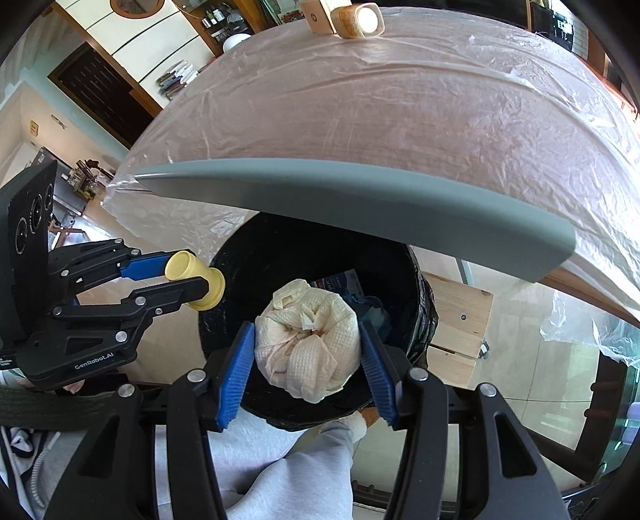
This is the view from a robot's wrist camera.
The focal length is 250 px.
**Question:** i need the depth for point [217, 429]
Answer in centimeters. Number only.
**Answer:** 6.1

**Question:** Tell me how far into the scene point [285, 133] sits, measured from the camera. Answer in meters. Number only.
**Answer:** 0.137

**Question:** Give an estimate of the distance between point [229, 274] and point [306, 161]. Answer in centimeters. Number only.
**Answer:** 22.4

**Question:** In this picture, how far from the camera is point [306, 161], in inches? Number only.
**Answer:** 3.7

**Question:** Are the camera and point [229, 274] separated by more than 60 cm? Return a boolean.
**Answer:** False

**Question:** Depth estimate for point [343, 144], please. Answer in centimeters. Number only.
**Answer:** 11.6

